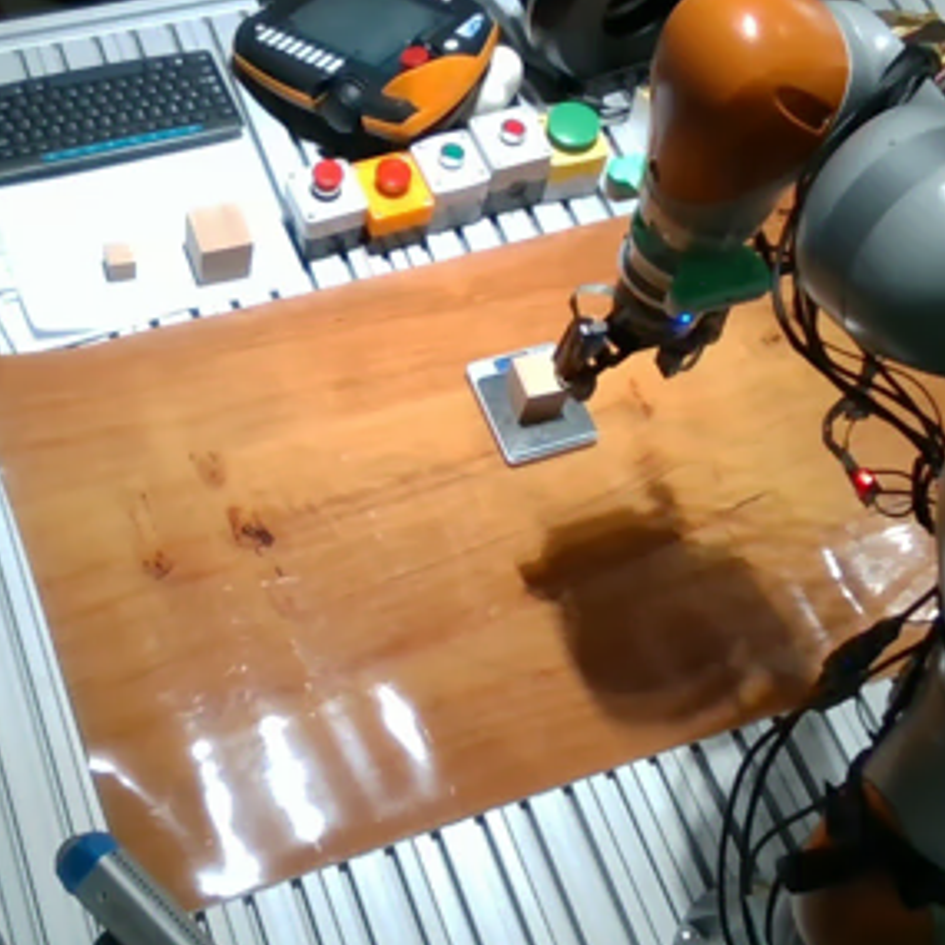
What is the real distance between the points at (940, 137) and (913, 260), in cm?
8.1
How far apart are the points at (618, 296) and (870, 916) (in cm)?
53.3
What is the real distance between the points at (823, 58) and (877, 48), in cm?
6.3
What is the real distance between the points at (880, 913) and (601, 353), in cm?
53.3
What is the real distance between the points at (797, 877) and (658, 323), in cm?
45.5
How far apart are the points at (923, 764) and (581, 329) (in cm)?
48.2
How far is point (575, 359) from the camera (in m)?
1.25
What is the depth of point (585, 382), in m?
1.30
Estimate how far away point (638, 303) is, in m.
1.20
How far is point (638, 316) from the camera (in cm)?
120.9
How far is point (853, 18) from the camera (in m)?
1.00
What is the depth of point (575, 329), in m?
1.24
